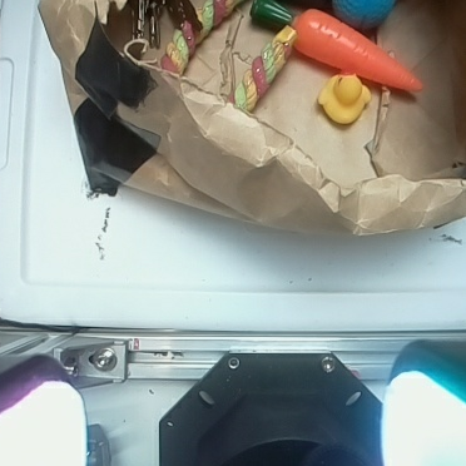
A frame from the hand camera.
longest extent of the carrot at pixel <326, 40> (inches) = 3.7
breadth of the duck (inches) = 1.2
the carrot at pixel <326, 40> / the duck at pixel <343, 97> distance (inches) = 1.5
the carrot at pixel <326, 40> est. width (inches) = 0.9
